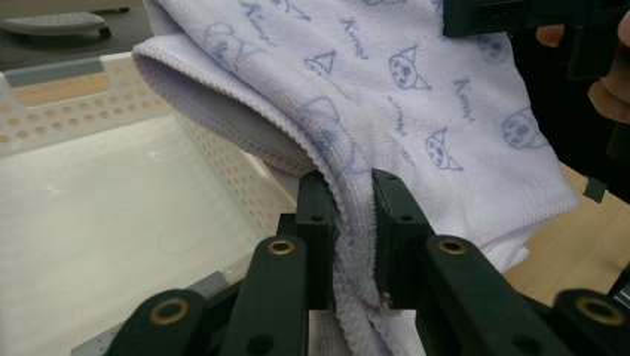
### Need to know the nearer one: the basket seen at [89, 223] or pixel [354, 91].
pixel [354, 91]

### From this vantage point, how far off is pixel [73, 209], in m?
0.299

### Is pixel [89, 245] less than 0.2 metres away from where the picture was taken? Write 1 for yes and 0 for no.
0

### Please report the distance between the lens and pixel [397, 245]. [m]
0.078

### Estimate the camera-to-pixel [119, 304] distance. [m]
0.248

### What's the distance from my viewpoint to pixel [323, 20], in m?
0.169

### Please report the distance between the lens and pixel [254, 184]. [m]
0.266

